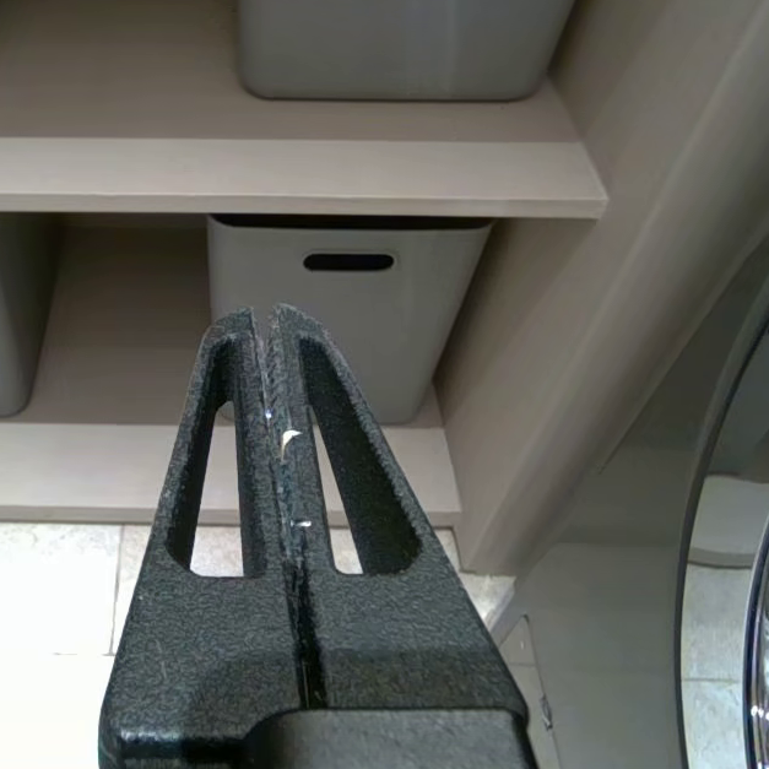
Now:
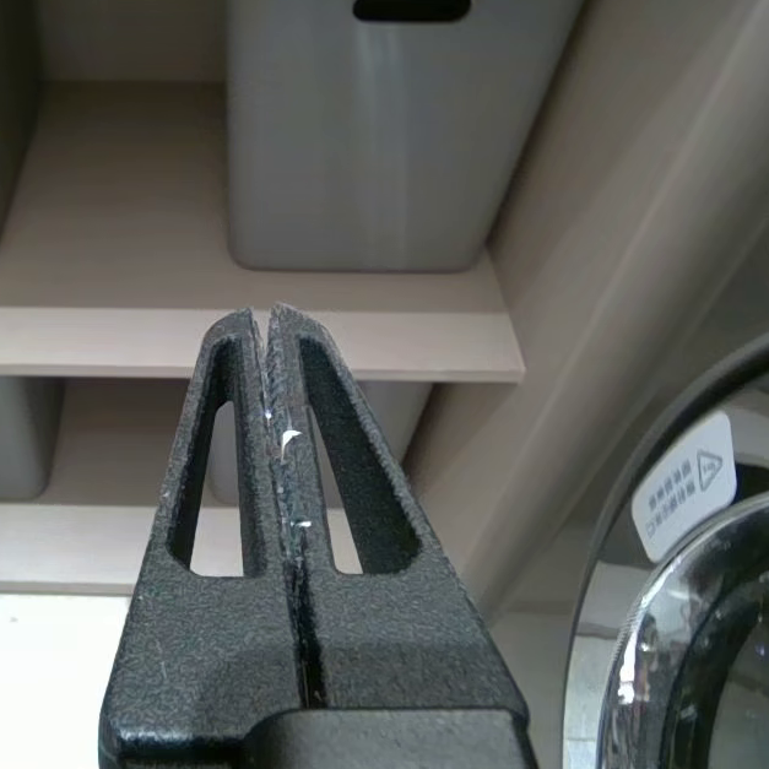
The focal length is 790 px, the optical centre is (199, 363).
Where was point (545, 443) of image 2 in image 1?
[636, 285]
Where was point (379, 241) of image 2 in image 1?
[424, 52]
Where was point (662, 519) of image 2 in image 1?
out of view
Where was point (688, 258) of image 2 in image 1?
out of view
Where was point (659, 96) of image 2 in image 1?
out of view
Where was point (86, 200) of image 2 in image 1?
[69, 37]
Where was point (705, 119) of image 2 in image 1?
out of view
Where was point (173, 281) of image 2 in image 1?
[172, 113]
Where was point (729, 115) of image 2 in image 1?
out of view
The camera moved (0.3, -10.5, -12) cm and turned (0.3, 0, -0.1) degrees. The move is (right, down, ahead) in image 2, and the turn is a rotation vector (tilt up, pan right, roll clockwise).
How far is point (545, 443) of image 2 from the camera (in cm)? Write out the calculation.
Same point in image 1: (636, 285)
Lens distortion: small
With the camera's turn undone = (636, 285) rotated by (-0.3, 0, 0.1) degrees = (636, 290)
Parallax in y = 290 - 443 = -153 px
Pixels from centre = 290 - 363 = -73 px
Depth = (focal length * move down - pixels from centre * move ahead) / parallax = (790 * (-10.5) - (-73) * (-12)) / (-153) = (-8295 - 876) / (-153) = -9171 / (-153) = 59.9 cm
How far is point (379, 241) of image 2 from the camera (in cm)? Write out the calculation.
Same point in image 1: (424, 52)
Lens distortion: small
With the camera's turn undone = (424, 52) rotated by (-0.3, 0, 0.1) degrees = (424, 57)
Parallax in y = 57 - 241 = -184 px
Pixels from centre = 57 - 363 = -306 px
Depth = (focal length * move down - pixels from centre * move ahead) / parallax = (790 * (-10.5) - (-306) * (-12)) / (-184) = (-8295 - 3672) / (-184) = -11967 / (-184) = 65.0 cm
